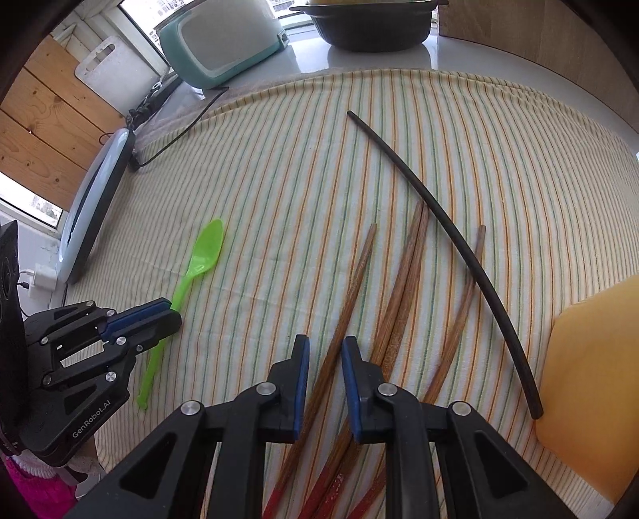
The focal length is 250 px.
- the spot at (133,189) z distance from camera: 224 millimetres
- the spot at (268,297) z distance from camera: 144 millimetres
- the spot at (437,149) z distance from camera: 140 millimetres
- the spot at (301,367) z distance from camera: 93 millimetres
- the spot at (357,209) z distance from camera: 144 millimetres
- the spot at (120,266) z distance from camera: 196 millimetres
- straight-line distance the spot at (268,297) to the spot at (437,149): 152 millimetres
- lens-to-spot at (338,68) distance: 196 millimetres
